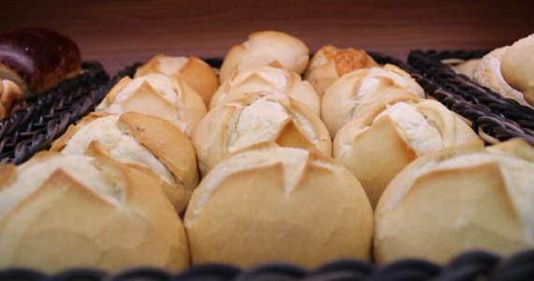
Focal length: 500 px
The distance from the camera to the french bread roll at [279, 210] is 0.223 metres.
